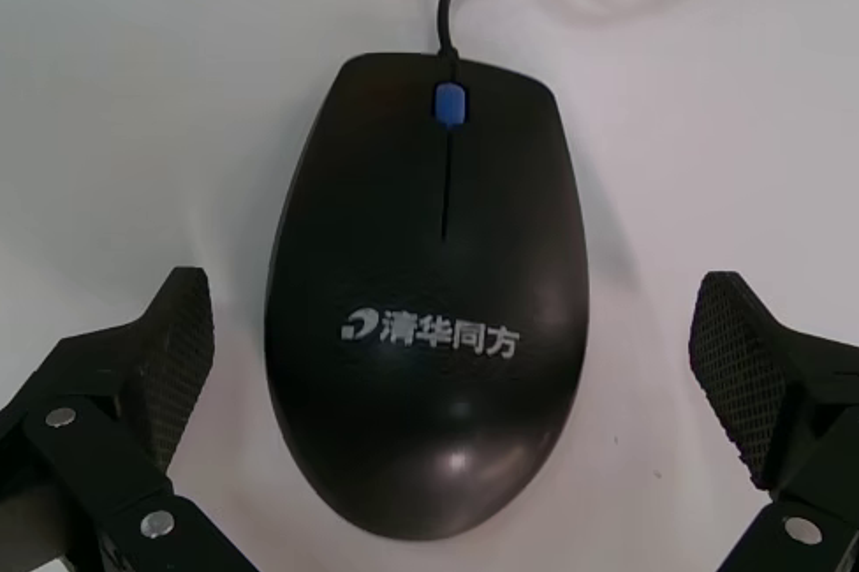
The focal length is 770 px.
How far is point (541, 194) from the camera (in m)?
0.16
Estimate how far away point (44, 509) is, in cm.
9.7
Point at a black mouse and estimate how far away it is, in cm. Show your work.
Location: (430, 252)
Endpoints: (270, 278), (587, 318)
Apparent size = √((587 − 270)² + (318 − 278)²) = 320 px
Actual size ≈ 6.3 cm
Depth = focal length × actual size / apparent size = 770 × 6.3 / 320 = 15.2 cm
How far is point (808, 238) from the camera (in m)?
0.20
